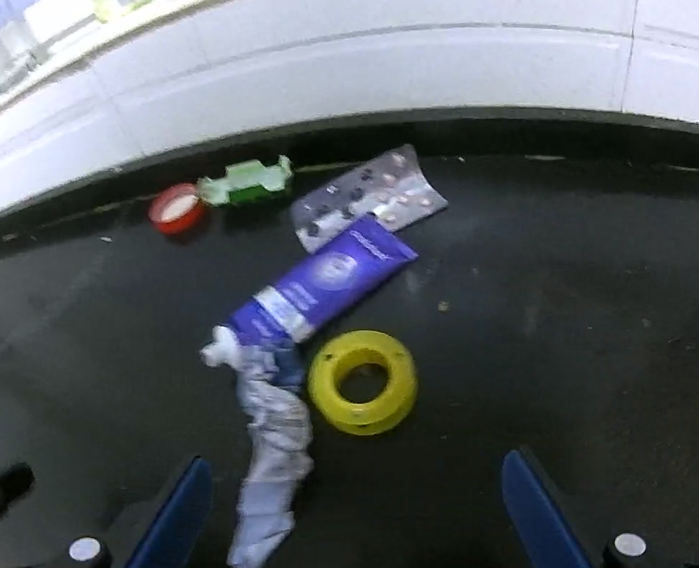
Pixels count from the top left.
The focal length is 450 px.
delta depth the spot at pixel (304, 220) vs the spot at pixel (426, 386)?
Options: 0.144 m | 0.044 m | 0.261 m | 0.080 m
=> 0.080 m
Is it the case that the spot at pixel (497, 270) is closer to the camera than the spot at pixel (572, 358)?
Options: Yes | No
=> No
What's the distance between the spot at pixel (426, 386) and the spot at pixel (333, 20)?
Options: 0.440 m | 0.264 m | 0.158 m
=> 0.264 m
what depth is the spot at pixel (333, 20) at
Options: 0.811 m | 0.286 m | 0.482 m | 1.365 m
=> 0.286 m
